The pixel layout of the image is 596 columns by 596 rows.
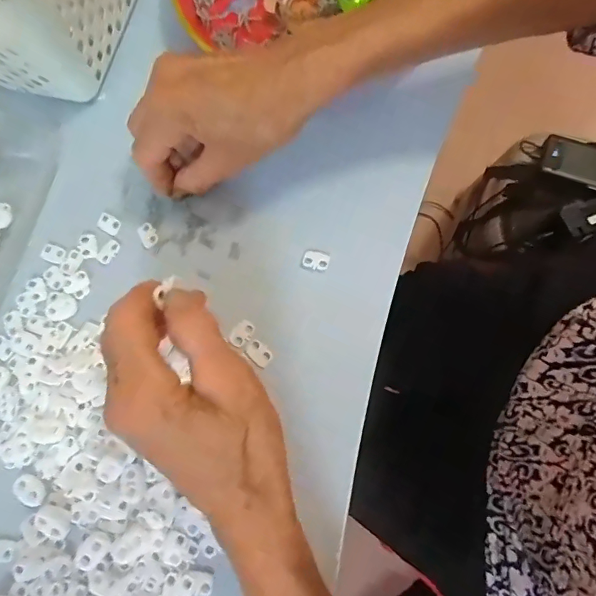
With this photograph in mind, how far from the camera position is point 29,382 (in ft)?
0.989

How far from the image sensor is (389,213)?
1.010 ft

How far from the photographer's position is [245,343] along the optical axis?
301 millimetres

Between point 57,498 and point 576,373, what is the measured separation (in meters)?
0.360

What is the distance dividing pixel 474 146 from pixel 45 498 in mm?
927

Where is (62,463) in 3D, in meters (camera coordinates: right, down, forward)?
(-0.149, 0.104, 0.287)

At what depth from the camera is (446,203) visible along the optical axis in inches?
42.51

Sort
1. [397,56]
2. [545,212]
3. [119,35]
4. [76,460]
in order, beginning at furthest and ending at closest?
[545,212]
[119,35]
[76,460]
[397,56]

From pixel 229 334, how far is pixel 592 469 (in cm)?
25.3

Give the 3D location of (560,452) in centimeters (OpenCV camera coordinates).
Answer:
(19.7, 11.6, 34.3)

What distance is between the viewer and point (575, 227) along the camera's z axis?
25.68 inches

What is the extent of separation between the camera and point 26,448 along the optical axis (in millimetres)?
291

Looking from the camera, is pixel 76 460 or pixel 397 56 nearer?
pixel 397 56

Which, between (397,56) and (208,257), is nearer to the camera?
(397,56)

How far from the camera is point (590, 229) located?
64.6cm

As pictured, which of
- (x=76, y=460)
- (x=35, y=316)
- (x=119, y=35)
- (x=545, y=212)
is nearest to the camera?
(x=76, y=460)

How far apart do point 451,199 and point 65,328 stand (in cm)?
95.2

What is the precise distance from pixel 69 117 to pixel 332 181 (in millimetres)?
211

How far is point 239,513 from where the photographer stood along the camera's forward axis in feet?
0.656

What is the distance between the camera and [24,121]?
1.117 feet

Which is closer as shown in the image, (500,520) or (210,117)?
(210,117)

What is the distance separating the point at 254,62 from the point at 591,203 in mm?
610

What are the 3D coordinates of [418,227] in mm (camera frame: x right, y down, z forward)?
(289, -169, 1094)
